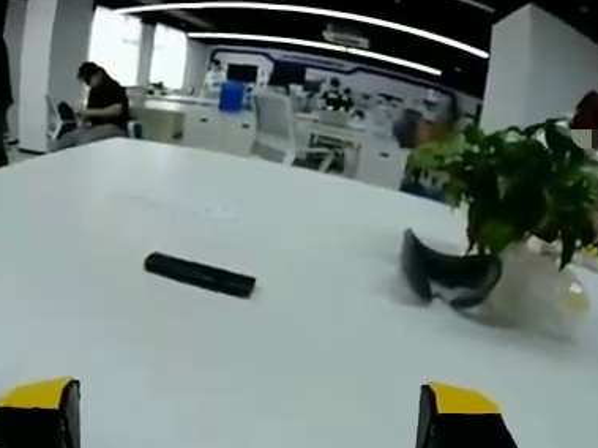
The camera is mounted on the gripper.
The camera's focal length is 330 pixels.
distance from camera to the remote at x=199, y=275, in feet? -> roughly 1.3 feet
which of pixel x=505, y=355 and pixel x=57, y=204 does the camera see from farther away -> pixel x=57, y=204
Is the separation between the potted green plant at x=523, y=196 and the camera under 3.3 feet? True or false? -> true
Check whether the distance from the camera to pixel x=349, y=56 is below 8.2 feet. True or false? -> false
